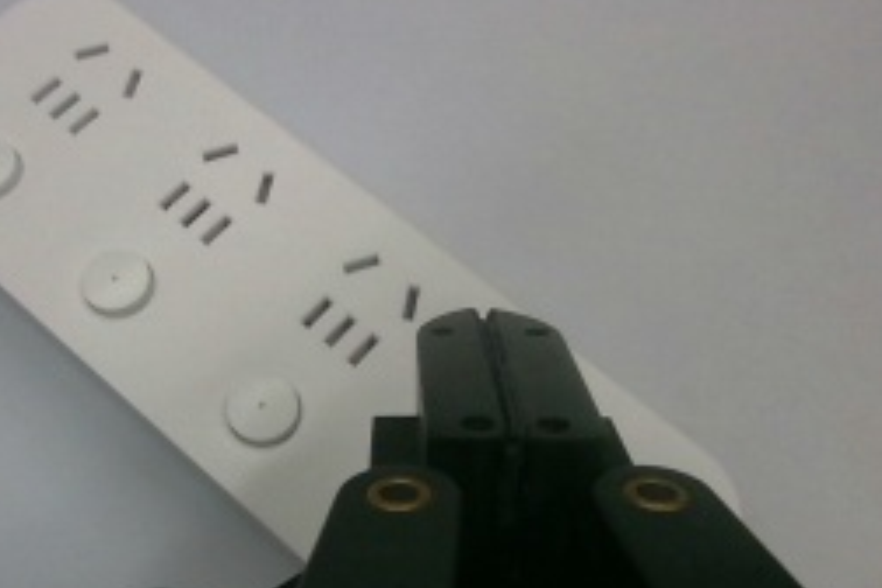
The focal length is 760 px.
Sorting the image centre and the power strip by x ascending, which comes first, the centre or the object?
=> the object
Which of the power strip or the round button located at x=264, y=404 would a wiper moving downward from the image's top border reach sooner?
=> the power strip
